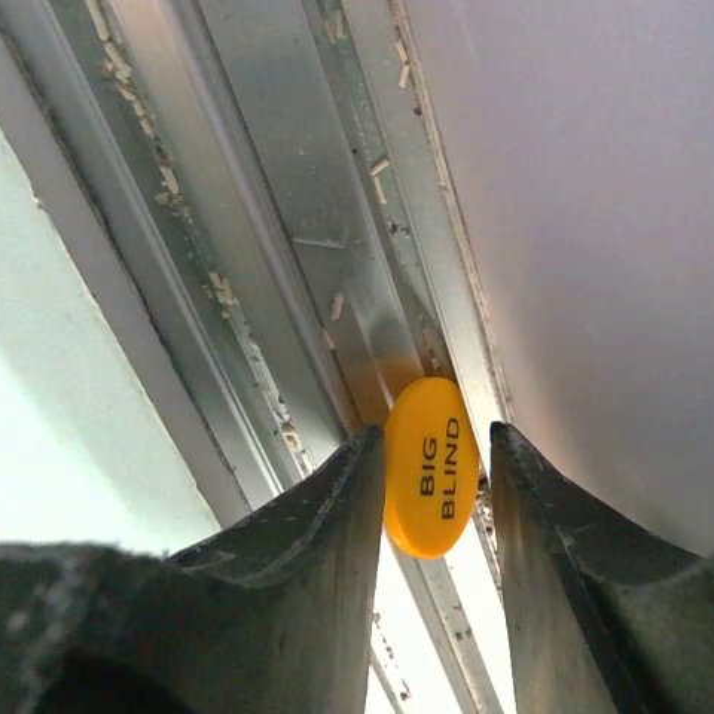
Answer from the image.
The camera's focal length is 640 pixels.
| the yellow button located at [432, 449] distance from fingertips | 0.5 in. |
